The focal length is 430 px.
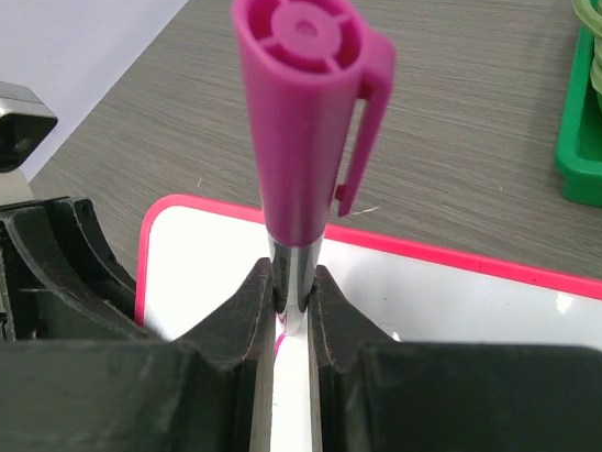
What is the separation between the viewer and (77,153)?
55.2 cm

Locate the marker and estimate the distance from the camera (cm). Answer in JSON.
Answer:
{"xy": [304, 90], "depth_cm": 4.2}

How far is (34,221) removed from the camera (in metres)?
0.202

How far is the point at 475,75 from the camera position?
41.9 centimetres

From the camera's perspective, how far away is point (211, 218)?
0.203 metres

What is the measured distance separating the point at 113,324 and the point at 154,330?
24 mm

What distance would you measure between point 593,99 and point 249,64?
1.256 feet

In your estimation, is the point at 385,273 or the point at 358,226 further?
the point at 358,226

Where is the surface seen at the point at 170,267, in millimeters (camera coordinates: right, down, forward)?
(-66, 21, 217)

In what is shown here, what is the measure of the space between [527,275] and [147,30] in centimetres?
68.1

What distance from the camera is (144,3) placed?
0.644 metres

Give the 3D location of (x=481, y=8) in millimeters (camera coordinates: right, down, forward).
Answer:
(195, -235, 459)

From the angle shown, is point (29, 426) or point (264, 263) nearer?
point (29, 426)

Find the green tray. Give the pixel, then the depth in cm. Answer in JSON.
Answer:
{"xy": [590, 173], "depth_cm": 27.9}

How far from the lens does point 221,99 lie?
0.516 m

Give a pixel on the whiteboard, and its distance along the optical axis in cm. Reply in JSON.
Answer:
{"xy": [442, 288], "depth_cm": 16.0}

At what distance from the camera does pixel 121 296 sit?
0.233 metres

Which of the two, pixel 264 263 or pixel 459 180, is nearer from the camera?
pixel 264 263

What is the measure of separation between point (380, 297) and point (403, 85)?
32.8cm

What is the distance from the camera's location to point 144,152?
0.513 meters
